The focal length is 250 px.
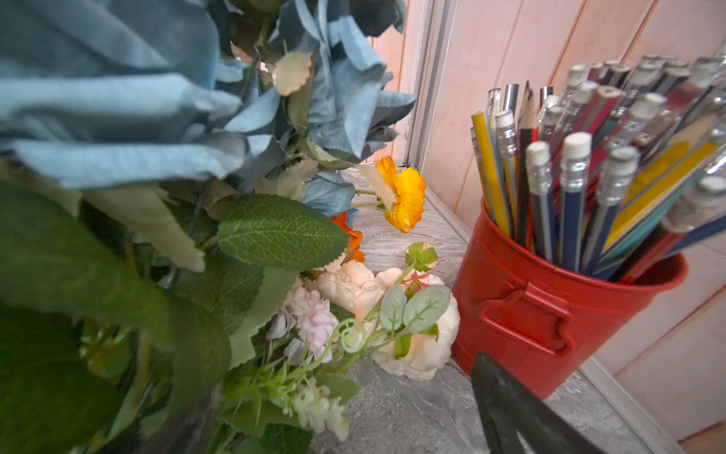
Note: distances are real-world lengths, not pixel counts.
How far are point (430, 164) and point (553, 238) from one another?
0.36 m

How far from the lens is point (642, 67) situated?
0.321ft

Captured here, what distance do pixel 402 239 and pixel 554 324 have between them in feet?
0.64

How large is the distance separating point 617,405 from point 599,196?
19.9cm

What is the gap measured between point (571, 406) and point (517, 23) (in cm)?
34.3

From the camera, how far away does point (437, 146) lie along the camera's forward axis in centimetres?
44.0

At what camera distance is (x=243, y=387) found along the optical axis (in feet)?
0.29

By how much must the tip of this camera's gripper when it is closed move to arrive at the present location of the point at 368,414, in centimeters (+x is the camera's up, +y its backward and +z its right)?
(-7.2, -8.1, 0.9)

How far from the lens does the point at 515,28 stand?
28.1 cm

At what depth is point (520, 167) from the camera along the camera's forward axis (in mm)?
114

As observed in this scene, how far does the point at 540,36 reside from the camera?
25.6cm

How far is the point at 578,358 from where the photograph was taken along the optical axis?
146 millimetres

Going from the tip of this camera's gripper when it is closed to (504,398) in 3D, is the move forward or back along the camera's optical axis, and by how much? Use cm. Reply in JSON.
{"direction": "back", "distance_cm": 1.9}

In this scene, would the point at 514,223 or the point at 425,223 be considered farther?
the point at 425,223

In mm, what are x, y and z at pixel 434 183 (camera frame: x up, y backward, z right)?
(67, -453, 153)

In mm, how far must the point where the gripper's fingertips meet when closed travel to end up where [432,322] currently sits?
87

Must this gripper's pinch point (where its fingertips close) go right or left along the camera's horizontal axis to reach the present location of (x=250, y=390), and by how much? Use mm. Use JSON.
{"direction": "left", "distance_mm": 41}

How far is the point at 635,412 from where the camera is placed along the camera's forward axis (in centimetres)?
18.6

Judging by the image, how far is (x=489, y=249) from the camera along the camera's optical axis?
15.0cm

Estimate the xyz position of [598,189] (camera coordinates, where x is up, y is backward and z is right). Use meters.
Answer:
(0.012, -0.093, 0.091)

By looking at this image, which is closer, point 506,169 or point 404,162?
point 506,169

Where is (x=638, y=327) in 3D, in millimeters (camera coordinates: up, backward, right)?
(-70, -186, 213)

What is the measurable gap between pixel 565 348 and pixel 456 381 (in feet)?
0.27

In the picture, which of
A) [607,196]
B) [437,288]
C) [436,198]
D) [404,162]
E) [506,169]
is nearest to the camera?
[607,196]

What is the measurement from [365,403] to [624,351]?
0.670ft

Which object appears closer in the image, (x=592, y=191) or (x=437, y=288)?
(x=592, y=191)

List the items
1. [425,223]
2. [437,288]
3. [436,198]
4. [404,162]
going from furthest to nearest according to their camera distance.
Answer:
[404,162] > [436,198] > [425,223] > [437,288]
